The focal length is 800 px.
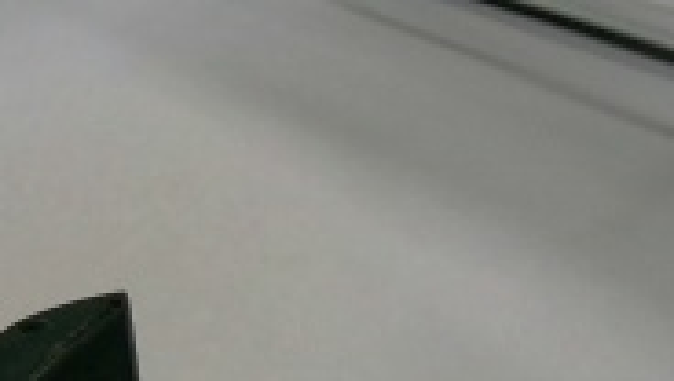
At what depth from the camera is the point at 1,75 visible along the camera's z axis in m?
0.338

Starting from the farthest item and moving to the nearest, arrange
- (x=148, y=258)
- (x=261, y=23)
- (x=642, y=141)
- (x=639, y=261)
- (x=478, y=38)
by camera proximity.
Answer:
(x=261, y=23)
(x=478, y=38)
(x=148, y=258)
(x=642, y=141)
(x=639, y=261)

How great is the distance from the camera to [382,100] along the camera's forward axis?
0.259 m

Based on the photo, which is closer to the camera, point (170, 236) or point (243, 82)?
point (170, 236)

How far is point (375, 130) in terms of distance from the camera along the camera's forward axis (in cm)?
24.9

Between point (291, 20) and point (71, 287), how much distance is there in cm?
13.1

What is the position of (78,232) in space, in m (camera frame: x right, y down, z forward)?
(-0.076, 0.013, 0.253)

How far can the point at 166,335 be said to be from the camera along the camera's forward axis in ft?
0.696

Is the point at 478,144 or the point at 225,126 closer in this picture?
the point at 478,144

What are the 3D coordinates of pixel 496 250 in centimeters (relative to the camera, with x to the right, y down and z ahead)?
(4.1, 1.5, 20.0)

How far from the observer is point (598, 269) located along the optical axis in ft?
0.612

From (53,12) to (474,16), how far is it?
0.620 feet

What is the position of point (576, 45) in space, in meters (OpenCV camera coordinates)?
(0.077, -0.047, 0.253)

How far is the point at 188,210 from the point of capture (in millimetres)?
246

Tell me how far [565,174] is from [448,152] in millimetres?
36

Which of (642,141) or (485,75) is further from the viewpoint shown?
(485,75)

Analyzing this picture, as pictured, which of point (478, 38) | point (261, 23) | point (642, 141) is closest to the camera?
point (642, 141)

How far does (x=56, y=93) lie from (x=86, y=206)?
2.89 inches

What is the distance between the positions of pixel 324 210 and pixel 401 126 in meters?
0.039

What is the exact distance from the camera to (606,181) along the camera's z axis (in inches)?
8.14

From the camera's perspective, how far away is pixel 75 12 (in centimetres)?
36.2

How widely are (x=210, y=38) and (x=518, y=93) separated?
0.419ft

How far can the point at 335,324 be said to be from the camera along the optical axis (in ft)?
0.651
